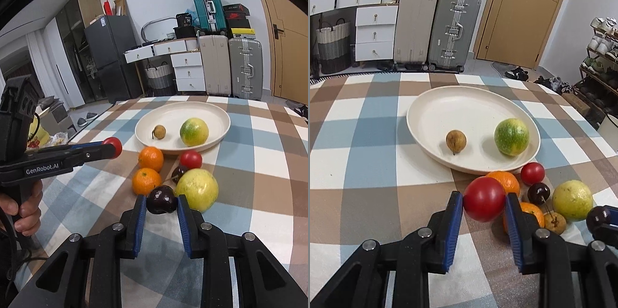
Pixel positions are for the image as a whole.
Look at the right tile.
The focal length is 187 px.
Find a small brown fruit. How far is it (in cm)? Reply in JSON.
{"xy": [456, 141], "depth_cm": 22.4}
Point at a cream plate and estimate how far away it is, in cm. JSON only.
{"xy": [434, 104], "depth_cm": 30.0}
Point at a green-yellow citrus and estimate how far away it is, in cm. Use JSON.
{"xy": [511, 136], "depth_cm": 23.2}
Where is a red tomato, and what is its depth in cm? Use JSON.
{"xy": [483, 203], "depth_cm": 11.7}
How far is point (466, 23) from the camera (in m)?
1.302
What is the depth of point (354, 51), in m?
1.213
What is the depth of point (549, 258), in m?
0.064
